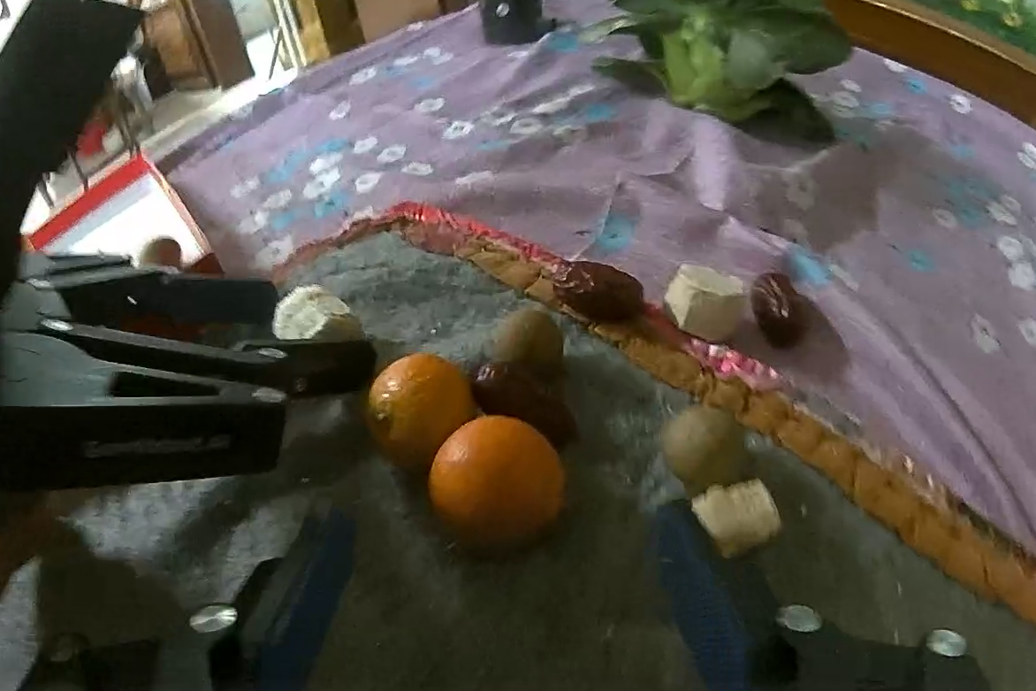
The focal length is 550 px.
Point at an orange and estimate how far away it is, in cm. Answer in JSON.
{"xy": [495, 477], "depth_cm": 12.6}
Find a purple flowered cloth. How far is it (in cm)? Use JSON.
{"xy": [941, 234], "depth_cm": 20.4}
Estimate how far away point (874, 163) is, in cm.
24.4
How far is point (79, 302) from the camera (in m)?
0.139
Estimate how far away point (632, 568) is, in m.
0.134
